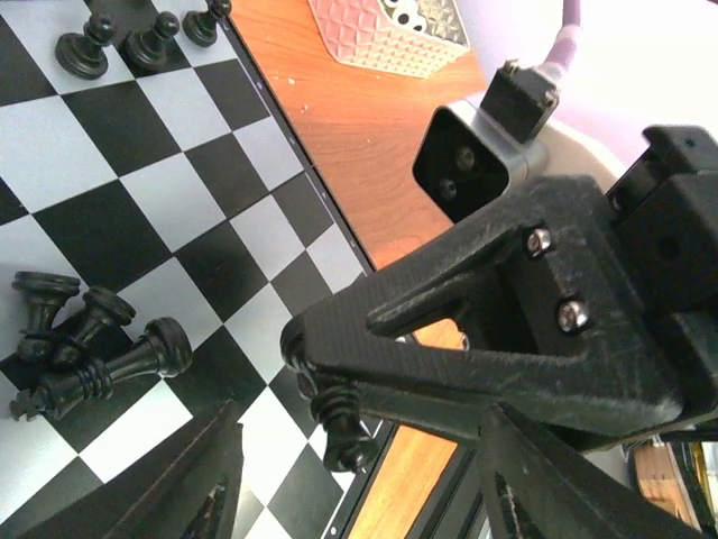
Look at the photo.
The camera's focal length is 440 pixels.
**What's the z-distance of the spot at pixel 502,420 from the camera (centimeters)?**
Approximately 8 cm

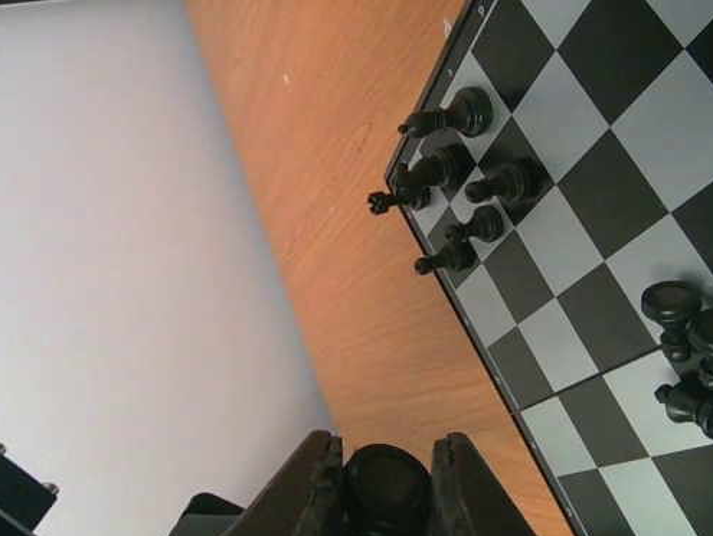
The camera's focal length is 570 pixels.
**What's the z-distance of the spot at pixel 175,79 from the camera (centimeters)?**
Approximately 71 cm

